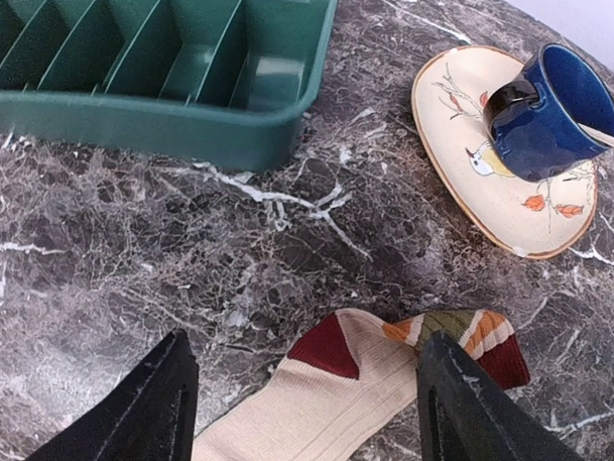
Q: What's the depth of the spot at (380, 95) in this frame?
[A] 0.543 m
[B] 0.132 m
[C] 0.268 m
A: C
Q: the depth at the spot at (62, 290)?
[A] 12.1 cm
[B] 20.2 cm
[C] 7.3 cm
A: B
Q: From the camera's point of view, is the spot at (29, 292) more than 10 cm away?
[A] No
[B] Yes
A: B
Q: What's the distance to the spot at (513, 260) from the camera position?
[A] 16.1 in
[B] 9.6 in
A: B
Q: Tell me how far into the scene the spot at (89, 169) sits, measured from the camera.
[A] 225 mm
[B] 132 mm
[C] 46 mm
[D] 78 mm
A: A
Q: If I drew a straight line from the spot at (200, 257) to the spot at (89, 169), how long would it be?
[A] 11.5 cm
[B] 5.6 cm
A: A
